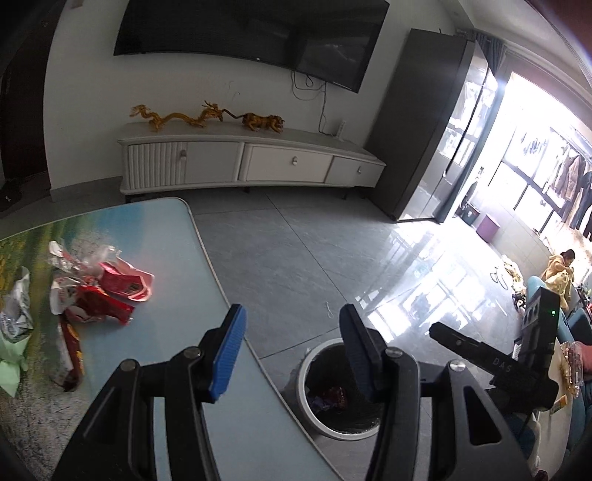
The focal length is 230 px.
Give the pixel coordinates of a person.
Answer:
[559,266]

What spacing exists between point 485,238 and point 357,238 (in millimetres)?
2816

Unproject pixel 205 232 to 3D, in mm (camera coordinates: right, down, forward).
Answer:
(-413, -81, 1022)

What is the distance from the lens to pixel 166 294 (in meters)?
0.246

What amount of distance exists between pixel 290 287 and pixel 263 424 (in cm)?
75.8

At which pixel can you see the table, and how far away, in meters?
[178,266], 0.281 meters

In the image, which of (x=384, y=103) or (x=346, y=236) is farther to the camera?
(x=384, y=103)

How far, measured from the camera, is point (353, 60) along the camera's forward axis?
1098 mm

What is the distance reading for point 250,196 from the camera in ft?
4.466

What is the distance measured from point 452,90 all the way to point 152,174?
1984 mm

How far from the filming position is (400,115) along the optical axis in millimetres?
1452

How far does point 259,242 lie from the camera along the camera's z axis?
1.085 metres

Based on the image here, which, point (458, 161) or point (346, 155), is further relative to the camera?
point (458, 161)

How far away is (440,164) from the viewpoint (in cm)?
146.4

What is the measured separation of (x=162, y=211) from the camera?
350mm

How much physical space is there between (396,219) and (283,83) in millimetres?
1343

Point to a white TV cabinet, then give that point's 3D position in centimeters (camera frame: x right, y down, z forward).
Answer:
(244,163), at (-25.4, -45.5, 112.9)

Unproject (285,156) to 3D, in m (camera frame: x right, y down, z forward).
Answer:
(-0.039, -0.526, 1.219)

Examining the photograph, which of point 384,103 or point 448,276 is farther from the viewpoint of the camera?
point 384,103

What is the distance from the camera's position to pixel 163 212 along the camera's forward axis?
34.8cm

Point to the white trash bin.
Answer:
(311, 411)
